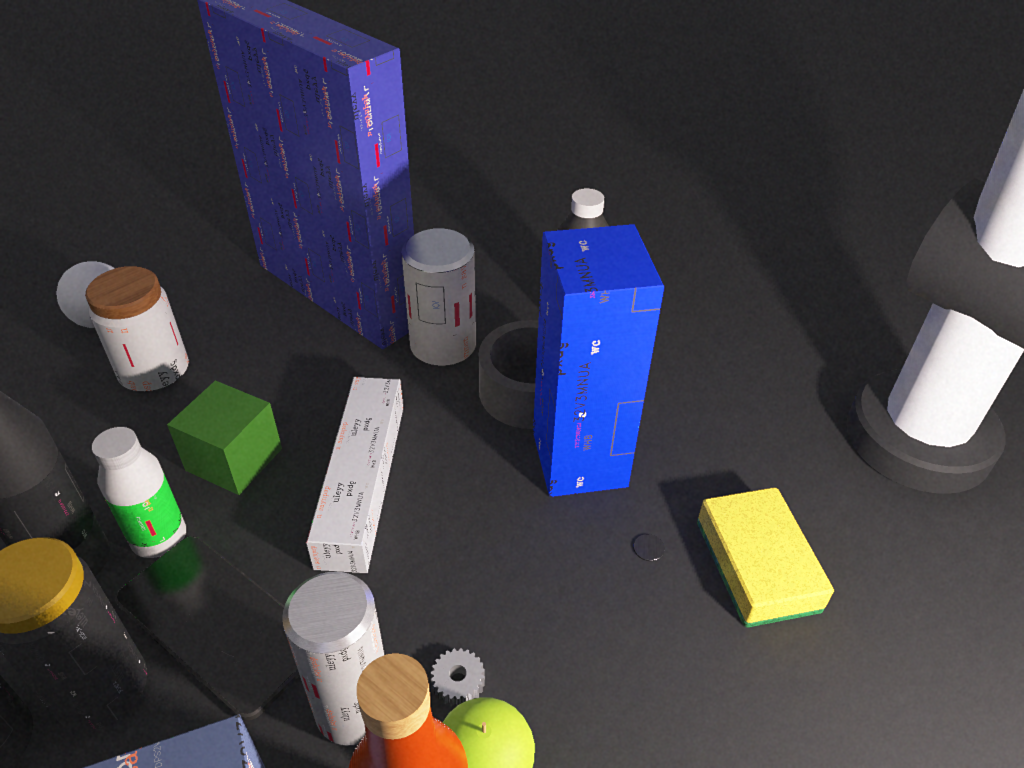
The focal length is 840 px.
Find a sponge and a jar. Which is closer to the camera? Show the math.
Sponge: at (763, 557), depth ≈ 64.0 cm
Jar: at (66, 635), depth ≈ 49.5 cm
Depths: 49.5 < 64.0
Closer to the camera: jar
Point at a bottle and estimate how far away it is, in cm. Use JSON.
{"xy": [137, 493], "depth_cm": 61.6}
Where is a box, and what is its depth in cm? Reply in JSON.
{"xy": [319, 155], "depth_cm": 73.6}
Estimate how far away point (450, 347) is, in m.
0.81
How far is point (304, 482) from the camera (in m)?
0.72
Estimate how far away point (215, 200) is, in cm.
103.5
